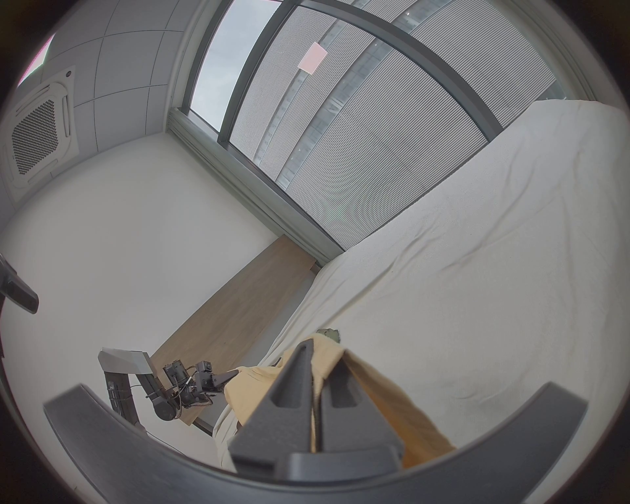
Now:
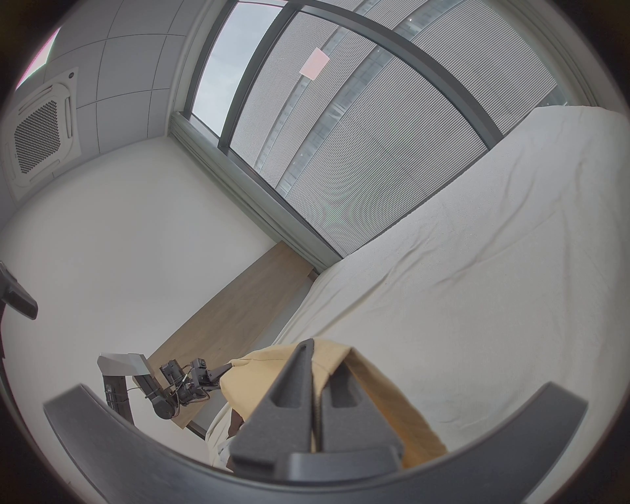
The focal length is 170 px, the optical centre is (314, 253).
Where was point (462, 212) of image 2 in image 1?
[465, 201]
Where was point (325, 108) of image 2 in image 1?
[323, 102]
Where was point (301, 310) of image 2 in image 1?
[305, 303]
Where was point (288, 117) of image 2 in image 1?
[289, 110]
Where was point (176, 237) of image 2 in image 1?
[177, 233]
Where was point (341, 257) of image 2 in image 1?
[343, 249]
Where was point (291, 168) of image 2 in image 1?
[293, 161]
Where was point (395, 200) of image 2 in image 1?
[397, 192]
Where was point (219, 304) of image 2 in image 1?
[222, 299]
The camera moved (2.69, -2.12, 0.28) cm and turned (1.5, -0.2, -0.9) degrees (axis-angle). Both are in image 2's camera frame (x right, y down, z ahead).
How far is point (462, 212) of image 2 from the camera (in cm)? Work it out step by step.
Same point in image 1: (465, 201)
Lens distortion: too large to triangulate
Estimated depth ≈ 46.2 cm
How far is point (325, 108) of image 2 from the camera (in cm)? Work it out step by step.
Same point in image 1: (323, 102)
Lens distortion: too large to triangulate
Estimated depth ≈ 93.2 cm
